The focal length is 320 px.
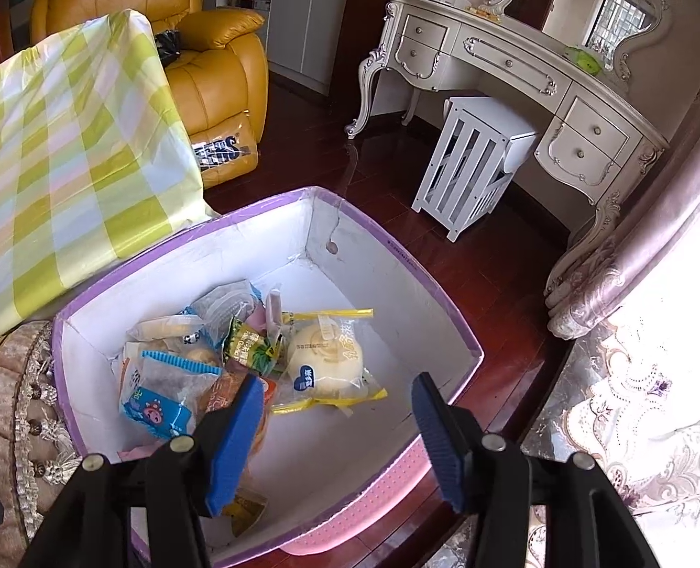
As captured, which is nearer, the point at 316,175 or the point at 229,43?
the point at 229,43

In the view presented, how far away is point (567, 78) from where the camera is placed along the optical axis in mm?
690

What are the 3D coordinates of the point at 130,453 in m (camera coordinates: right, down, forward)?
(-0.186, 0.142, 0.199)

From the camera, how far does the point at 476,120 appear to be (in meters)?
0.852

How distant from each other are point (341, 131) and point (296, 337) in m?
1.544

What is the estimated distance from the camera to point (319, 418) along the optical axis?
30.3cm

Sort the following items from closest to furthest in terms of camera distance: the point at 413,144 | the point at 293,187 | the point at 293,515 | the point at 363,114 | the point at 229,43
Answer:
the point at 293,515 → the point at 229,43 → the point at 293,187 → the point at 363,114 → the point at 413,144

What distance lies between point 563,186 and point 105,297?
1.685 m

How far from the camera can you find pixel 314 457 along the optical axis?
0.277m

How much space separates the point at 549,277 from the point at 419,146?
97.2 centimetres

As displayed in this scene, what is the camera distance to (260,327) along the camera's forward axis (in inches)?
11.70

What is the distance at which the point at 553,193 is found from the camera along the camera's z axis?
131.9 centimetres

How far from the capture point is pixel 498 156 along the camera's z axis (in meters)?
0.870

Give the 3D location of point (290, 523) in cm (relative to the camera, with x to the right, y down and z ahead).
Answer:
(-4.1, 16.8, 17.8)

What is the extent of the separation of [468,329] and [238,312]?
213 millimetres

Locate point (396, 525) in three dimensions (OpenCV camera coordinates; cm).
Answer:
(12.1, 58.8, 62.1)

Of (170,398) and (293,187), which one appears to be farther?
(293,187)

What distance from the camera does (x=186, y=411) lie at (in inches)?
8.92

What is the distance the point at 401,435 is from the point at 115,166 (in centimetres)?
39.9

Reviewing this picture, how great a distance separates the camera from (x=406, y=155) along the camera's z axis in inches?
60.29

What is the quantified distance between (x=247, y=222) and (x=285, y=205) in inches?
1.73

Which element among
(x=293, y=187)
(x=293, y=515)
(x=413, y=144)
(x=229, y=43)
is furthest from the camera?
(x=413, y=144)
